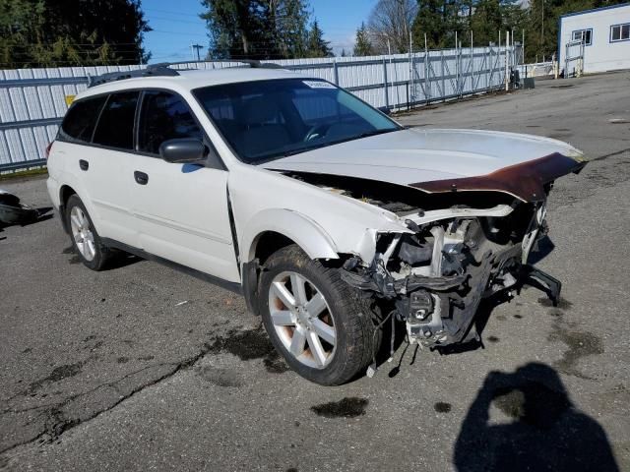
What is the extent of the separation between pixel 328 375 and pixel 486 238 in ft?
3.91

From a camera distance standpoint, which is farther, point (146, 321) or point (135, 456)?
point (146, 321)

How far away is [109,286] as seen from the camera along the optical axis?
4.98 metres

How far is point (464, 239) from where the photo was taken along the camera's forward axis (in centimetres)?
290

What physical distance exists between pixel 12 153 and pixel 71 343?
421 inches

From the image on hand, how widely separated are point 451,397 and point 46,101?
518 inches

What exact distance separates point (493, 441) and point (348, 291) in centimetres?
99

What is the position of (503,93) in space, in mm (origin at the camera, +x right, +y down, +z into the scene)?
(9406, -7097, 26688)

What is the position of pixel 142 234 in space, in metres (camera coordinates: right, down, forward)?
(-1.41, -0.01, 4.35)

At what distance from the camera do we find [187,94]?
379cm

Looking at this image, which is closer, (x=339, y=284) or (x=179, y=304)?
(x=339, y=284)

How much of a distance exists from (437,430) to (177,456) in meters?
1.29

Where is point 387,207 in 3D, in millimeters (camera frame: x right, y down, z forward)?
(393, -152, 2904)

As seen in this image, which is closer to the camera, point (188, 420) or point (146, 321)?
point (188, 420)

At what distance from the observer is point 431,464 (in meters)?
2.44

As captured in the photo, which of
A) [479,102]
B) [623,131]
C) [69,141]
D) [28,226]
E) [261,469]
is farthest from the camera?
[479,102]

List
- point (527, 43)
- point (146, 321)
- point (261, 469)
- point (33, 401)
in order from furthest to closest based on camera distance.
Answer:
1. point (527, 43)
2. point (146, 321)
3. point (33, 401)
4. point (261, 469)

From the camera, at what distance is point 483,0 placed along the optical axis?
53.6 meters

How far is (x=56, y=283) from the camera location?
520cm

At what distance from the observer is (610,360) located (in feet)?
10.2

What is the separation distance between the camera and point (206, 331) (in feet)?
12.8

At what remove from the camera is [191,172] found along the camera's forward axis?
3.66 metres

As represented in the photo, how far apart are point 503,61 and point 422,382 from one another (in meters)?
29.7
